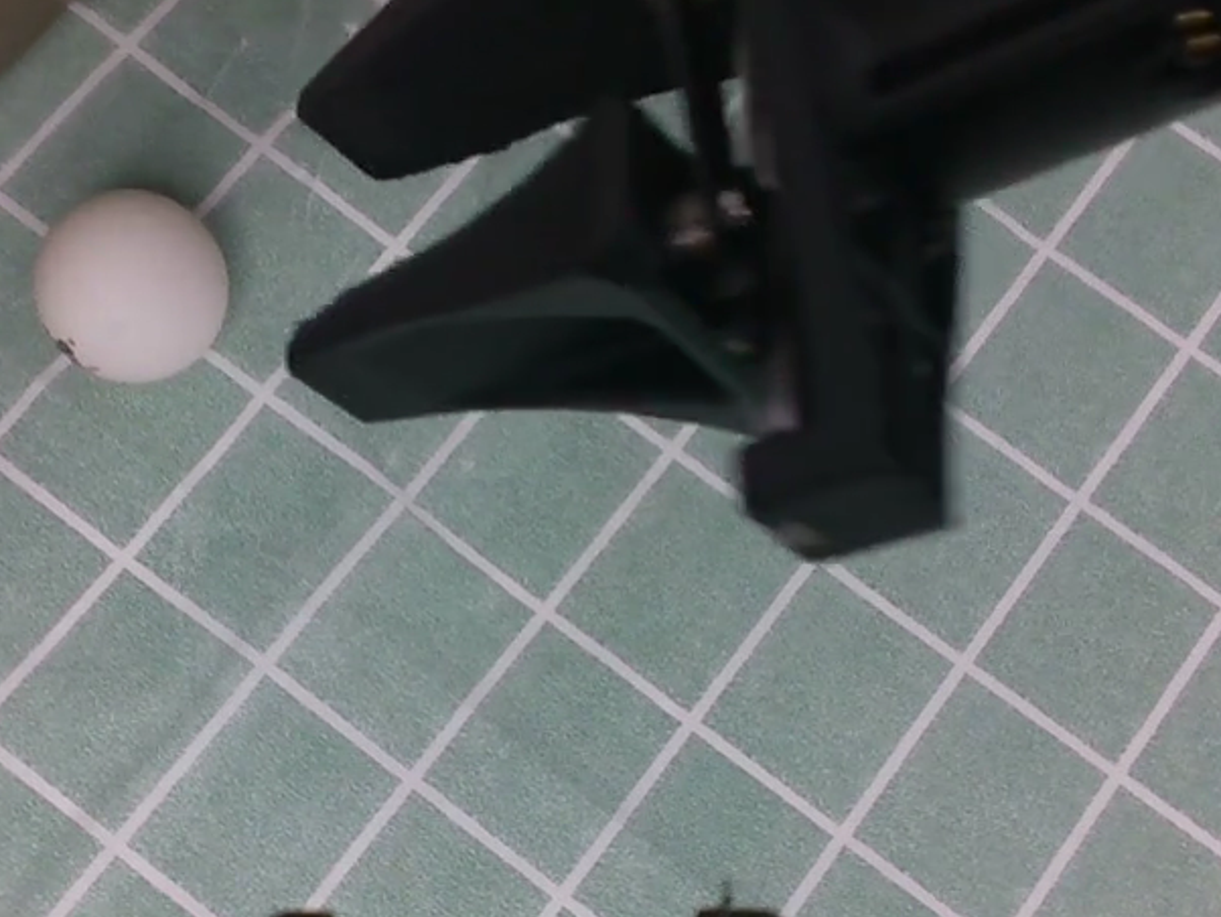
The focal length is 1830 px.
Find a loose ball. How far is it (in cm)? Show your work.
Position in the image: (130, 283)
Edge pixels: (64, 215), (203, 354)
Span in the image = sqrt((203 - 64)^2 + (354 - 215)^2) = 197 px
True span ≈ 3.9 cm
Distance from the camera = focal length * true span / span in the image = 1830 * 3.9 / 197 = 36.2 cm
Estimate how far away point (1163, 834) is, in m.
0.385
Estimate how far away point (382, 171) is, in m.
0.262
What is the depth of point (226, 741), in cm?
37.0
